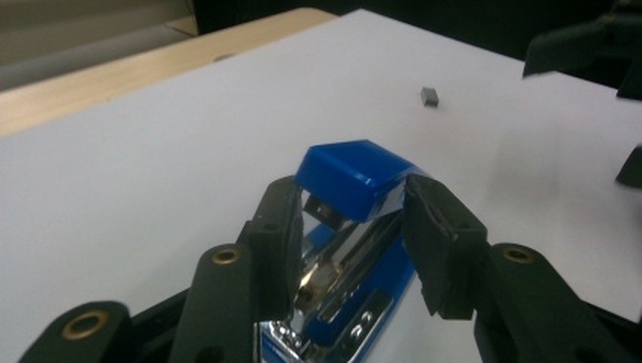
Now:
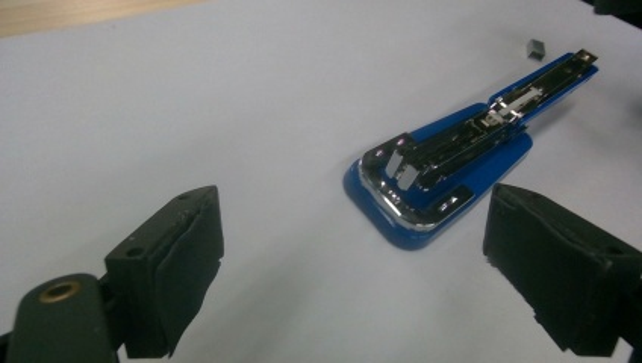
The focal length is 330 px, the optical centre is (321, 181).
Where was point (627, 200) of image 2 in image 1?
[551, 243]
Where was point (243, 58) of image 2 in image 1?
[106, 179]
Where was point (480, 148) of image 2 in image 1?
[388, 238]
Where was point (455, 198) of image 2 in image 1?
[369, 314]
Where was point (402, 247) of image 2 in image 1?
out of view
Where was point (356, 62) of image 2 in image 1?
[245, 153]
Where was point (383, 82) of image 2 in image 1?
[278, 170]
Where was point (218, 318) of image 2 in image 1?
out of view
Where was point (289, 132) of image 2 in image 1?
[166, 266]
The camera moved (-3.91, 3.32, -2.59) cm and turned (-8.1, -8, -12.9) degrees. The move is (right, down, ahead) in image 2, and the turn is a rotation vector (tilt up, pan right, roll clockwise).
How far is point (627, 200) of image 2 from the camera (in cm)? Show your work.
Same point in image 1: (551, 243)
Lens distortion: small
Corrected for the turn = (551, 243) rotated by (8.1, 8, 12.9) degrees = (602, 259)
Shift in y = 259 - 200 = 59 px
Pixels from centre = 259 - 181 = 78 px
Depth = (focal length * move down - pixels from centre * move ahead) / shift = (330 * 3.32 - 78 * (-2.59)) / 59 = (1095.6 - (-202.02)) / 59 = 1297.62 / 59 = 22.0 cm
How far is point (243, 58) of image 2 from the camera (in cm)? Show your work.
Same point in image 1: (106, 179)
Lens distortion: small
Corrected for the turn = (106, 179) rotated by (8.1, 8, 12.9) degrees = (173, 94)
Shift in x = 173 - 243 = -70 px
Pixels from centre = 173 - 321 = -148 px
Depth = (focal length * move right - pixels from centre * move ahead) / shift = (330 * (-3.91) - (-148) * (-2.59)) / (-70) = (-1290.3 - 383.32) / (-70) = -1673.62 / (-70) = 23.9 cm
